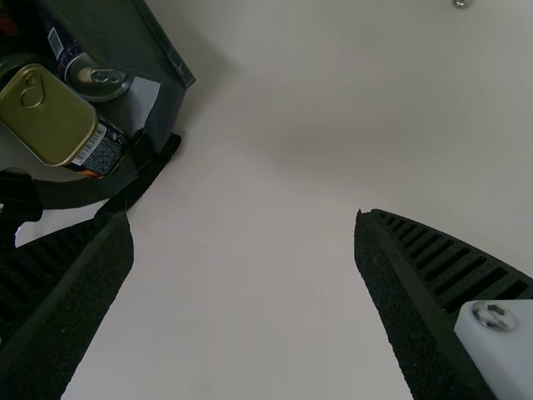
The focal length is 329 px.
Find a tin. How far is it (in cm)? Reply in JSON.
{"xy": [49, 115], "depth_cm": 25.4}
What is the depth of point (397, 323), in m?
0.081
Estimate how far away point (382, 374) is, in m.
0.213
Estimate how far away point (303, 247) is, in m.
0.240
